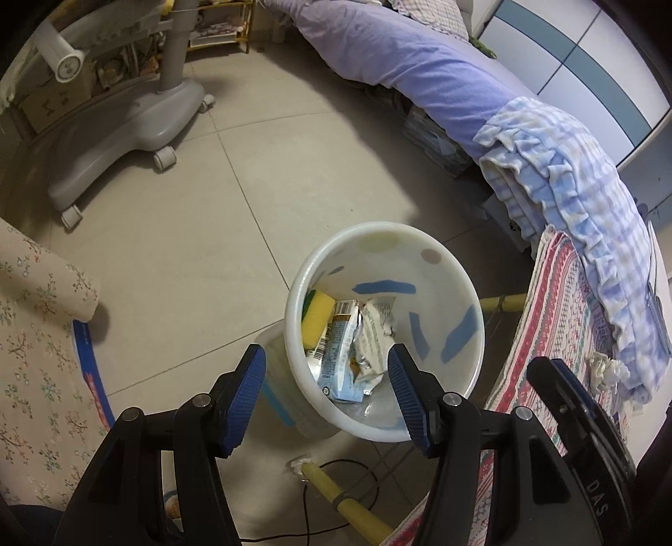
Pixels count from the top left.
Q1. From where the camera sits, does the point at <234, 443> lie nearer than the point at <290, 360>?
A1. Yep.

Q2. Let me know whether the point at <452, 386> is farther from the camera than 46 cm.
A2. Nope.

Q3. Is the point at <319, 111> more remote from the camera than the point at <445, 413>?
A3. Yep.

